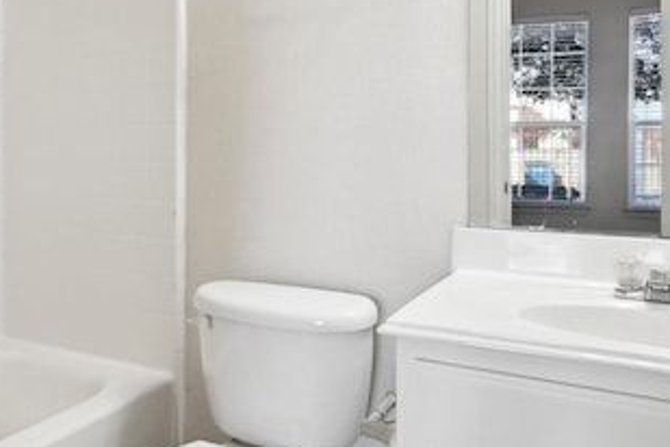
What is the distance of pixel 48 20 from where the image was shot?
2039 mm

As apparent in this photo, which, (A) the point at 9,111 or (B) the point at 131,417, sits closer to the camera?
(B) the point at 131,417

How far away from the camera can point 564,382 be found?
3.55 ft

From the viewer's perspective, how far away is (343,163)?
68.3 inches

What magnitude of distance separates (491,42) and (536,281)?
53cm

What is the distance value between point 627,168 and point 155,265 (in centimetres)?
125

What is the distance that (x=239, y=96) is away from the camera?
72.4 inches

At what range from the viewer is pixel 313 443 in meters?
1.63

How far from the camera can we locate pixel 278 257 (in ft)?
6.04

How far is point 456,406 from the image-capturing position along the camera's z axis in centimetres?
115

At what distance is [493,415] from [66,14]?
5.56 ft

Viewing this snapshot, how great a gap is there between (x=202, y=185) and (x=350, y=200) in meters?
0.45

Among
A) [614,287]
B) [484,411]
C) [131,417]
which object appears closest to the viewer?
[484,411]

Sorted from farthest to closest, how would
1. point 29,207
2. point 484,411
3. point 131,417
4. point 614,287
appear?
point 29,207, point 131,417, point 614,287, point 484,411

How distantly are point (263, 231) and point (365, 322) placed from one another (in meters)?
0.40

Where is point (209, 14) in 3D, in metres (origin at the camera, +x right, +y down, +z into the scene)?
(-0.36, -0.59, 1.85)

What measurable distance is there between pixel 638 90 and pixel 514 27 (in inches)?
11.1

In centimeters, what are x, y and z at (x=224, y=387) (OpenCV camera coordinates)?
(-28, 40, 169)

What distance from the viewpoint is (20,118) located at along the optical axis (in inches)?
83.7

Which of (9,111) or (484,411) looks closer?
(484,411)

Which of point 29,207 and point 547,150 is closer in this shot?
point 547,150

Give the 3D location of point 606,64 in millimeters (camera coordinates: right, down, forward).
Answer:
(560, -342, 1509)

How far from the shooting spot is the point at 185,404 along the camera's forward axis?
6.58 ft
